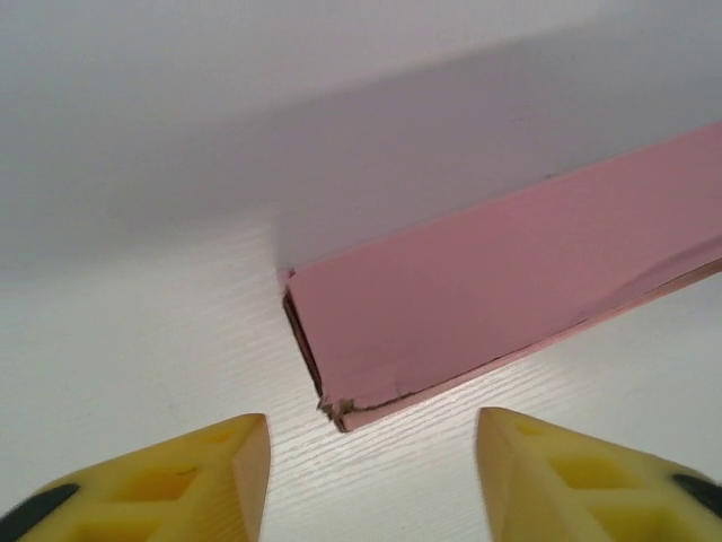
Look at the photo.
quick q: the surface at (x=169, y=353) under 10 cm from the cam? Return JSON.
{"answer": false}

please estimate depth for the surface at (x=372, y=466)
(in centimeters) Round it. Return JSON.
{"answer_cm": 22}

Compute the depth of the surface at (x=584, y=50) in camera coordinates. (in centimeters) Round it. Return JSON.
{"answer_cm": 24}

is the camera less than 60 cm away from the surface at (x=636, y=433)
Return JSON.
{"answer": true}

